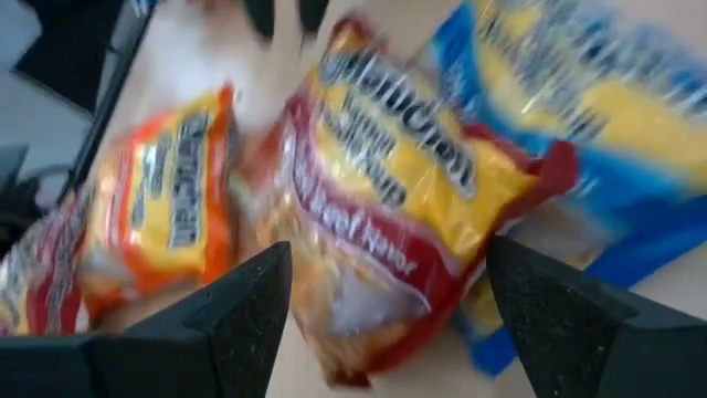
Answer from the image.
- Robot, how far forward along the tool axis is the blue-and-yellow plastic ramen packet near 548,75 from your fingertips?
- 40 millimetres
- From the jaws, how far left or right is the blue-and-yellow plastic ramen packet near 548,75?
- 59 millimetres right
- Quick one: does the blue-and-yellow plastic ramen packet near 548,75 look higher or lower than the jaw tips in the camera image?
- higher
